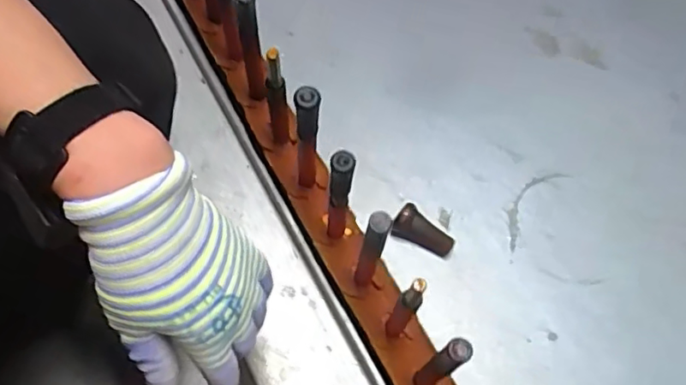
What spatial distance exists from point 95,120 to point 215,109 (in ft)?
1.041

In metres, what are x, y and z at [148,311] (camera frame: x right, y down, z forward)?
(-0.108, 0.066, 0.319)

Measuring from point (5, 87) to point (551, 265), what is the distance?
1.529 ft

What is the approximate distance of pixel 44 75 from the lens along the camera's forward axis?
30.6cm

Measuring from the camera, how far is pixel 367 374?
20.10 inches

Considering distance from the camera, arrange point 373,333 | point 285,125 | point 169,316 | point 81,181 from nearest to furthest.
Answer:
point 81,181, point 169,316, point 373,333, point 285,125

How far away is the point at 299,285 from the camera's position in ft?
1.765

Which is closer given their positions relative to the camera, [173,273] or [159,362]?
[173,273]

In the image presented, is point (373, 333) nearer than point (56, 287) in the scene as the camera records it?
Yes

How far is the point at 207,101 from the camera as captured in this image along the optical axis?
2.034 feet

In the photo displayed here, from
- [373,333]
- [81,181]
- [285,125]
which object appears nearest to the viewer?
[81,181]

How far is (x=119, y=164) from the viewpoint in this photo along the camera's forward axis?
299 millimetres

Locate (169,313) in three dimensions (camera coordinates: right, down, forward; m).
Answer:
(-0.097, 0.068, 0.322)

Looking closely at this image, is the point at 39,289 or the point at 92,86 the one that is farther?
the point at 39,289

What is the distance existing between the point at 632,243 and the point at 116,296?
0.472 metres

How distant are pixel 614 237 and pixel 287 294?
31.2 centimetres

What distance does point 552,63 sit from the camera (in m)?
0.712

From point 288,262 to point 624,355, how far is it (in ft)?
0.999

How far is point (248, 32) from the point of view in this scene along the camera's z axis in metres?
0.508

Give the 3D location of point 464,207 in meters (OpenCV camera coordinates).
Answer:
(0.115, 0.015, 0.579)

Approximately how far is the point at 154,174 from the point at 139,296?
0.068m

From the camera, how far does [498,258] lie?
1.839 ft

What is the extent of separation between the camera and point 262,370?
1.640 ft
